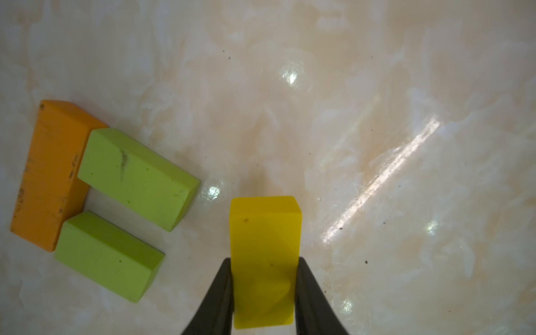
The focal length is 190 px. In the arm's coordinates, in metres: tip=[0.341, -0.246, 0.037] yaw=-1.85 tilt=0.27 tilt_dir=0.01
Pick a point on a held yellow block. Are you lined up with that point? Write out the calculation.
Held yellow block: pixel (265, 255)
Going straight down, the gripper lands at: (265, 269)
Error right in the picture ≈ 0.001 m
Error up in the picture ≈ 0.017 m
Picture right, in the arm's axes = (cos(yaw), sin(yaw)) = (cos(-1.85), sin(-1.85)) = (-0.276, -0.961)
Picture up, in the arm's axes = (-sin(yaw), cos(yaw)) = (0.961, -0.276)
Move = error right × picture right + error up × picture up = 0.001 × (-0.276, -0.961) + 0.017 × (0.961, -0.276) = (0.016, -0.006) m
New position = tip + move = (0.341, -0.246) + (0.016, -0.006) = (0.357, -0.252) m
Length of the move = √(0.016² + (-0.006)²) = 0.017 m
Lined up (within 0.02 m)? 0.017 < 0.02, so yes
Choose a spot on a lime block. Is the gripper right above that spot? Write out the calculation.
Lime block: pixel (136, 176)
Going straight down, the gripper lands at: (265, 269)
Error right in the picture ≈ -0.071 m
Error up in the picture ≈ 0.041 m
Picture right, in the arm's axes = (cos(yaw), sin(yaw)) = (cos(-1.85), sin(-1.85)) = (-0.276, -0.961)
Picture up, in the arm's axes = (-sin(yaw), cos(yaw)) = (0.961, -0.276)
Move = error right × picture right + error up × picture up = -0.071 × (-0.276, -0.961) + 0.041 × (0.961, -0.276) = (0.059, 0.057) m
New position = tip + move = (0.341, -0.246) + (0.059, 0.057) = (0.400, -0.189) m
Length of the move = √(0.059² + 0.057²) = 0.082 m
Lined up (within 0.02 m)? 0.082 ≥ 0.02, so no
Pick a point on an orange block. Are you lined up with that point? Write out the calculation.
Orange block: pixel (49, 174)
Going straight down, the gripper lands at: (265, 269)
Error right in the picture ≈ -0.125 m
Error up in the picture ≈ 0.042 m
Picture right, in the arm's axes = (cos(yaw), sin(yaw)) = (cos(-1.85), sin(-1.85)) = (-0.276, -0.961)
Picture up, in the arm's axes = (-sin(yaw), cos(yaw)) = (0.961, -0.276)
Move = error right × picture right + error up × picture up = -0.125 × (-0.276, -0.961) + 0.042 × (0.961, -0.276) = (0.075, 0.109) m
New position = tip + move = (0.341, -0.246) + (0.075, 0.109) = (0.416, -0.137) m
Length of the move = √(0.075² + 0.109²) = 0.132 m
Lined up (within 0.02 m)? 0.132 ≥ 0.02, so no
